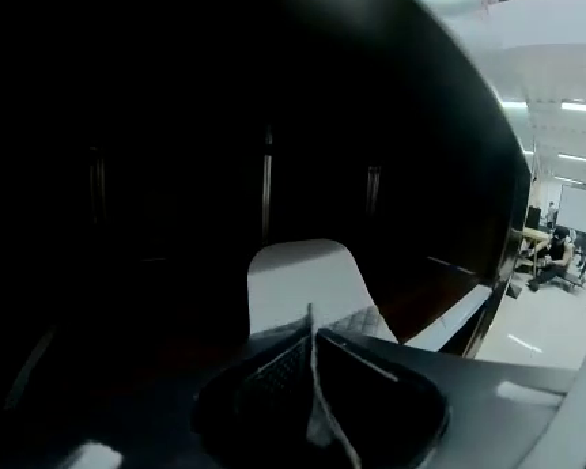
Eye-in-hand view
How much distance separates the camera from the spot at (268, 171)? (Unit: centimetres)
46.6

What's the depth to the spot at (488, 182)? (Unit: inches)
13.3

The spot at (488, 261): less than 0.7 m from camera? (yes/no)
Yes.

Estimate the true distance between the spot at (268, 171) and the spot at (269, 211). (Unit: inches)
3.7

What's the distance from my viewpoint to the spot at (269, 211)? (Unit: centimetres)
49.8

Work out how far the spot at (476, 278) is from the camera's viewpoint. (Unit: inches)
13.9

